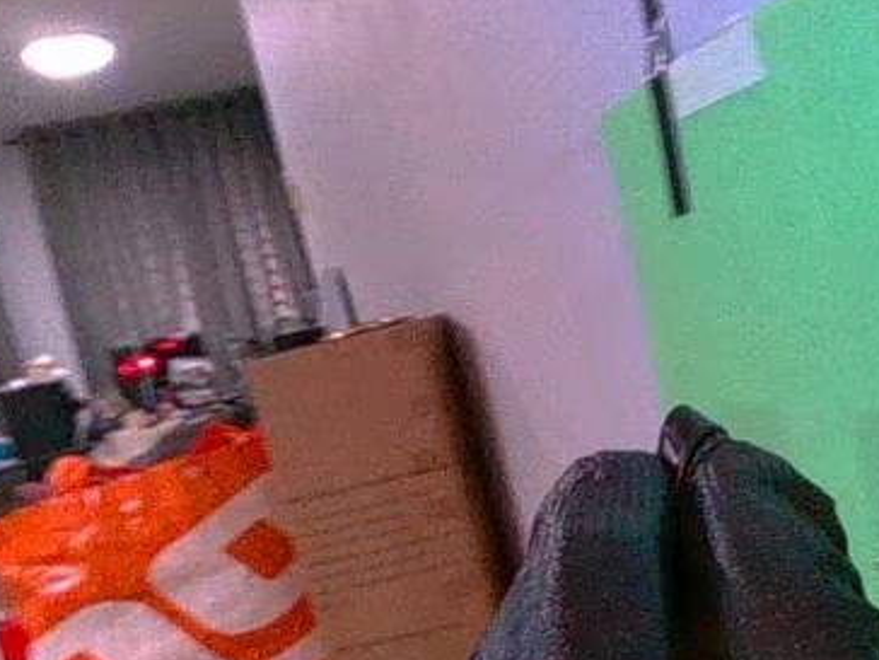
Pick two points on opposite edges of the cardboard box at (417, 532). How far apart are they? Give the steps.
Physical size ~ 18.2 cm
Edges: (303, 563), (492, 513)
Size in the image = sqrt((492 - 303)**2 + (563 - 513)**2) = 196 px
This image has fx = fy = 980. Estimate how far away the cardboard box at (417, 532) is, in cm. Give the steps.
Distance from the camera = focal length * physical size / size in the image = 980 * 18.2 / 196 = 91.0 cm
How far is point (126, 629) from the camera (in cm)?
95.7
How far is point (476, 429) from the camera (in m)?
0.941
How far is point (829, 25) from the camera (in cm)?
27.6
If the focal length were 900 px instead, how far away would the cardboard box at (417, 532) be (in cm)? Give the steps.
Distance from the camera = focal length * physical size / size in the image = 900 * 18.2 / 196 = 83.6 cm
